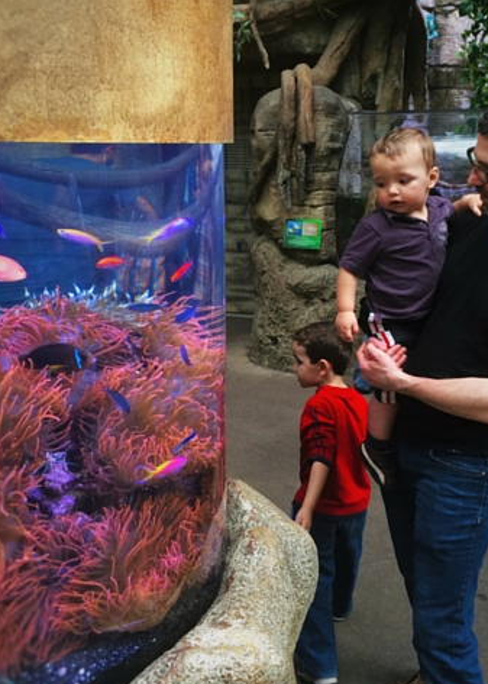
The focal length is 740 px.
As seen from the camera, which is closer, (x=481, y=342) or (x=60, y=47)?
(x=60, y=47)

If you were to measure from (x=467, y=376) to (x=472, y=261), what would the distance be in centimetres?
25

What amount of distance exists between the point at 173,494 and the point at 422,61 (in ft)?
20.8

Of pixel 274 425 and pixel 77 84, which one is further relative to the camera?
pixel 274 425

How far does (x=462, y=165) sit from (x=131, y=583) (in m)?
3.98

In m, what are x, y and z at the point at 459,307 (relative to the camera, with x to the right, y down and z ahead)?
(0.46, -0.07, 1.56)

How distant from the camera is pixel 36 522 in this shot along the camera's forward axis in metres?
1.14

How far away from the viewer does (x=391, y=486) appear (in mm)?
1839

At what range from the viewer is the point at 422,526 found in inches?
64.7

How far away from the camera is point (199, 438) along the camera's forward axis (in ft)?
4.53

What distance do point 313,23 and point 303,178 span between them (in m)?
1.44

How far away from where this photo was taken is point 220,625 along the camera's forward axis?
1392mm

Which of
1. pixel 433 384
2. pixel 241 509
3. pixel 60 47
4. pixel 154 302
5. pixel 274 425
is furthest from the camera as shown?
pixel 274 425

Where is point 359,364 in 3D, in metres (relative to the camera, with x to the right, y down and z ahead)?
(0.26, 0.05, 1.63)

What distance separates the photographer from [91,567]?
3.95 feet

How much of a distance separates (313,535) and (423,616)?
574mm

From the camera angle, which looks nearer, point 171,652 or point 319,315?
point 171,652

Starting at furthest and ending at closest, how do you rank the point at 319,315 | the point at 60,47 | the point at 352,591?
the point at 319,315, the point at 352,591, the point at 60,47

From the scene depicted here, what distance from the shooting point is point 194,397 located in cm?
136

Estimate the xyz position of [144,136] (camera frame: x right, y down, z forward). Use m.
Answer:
(-0.16, -0.32, 1.15)

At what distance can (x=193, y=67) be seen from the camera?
47.7 inches

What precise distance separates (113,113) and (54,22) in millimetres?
148

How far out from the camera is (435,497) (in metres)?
1.61
